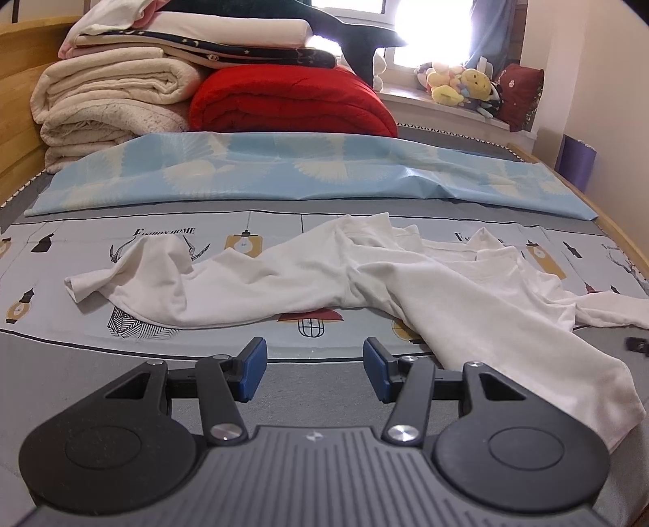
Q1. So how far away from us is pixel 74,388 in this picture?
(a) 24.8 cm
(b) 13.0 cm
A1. a

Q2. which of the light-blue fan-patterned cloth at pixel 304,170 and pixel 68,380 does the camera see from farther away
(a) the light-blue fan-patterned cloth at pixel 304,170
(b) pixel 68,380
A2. a

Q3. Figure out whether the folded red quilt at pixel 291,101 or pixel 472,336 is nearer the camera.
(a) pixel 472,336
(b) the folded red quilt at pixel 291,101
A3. a

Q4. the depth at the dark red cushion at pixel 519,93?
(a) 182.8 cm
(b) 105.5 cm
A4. b

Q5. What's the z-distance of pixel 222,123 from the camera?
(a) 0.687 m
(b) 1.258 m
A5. a

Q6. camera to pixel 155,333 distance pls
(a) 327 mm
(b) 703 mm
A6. a

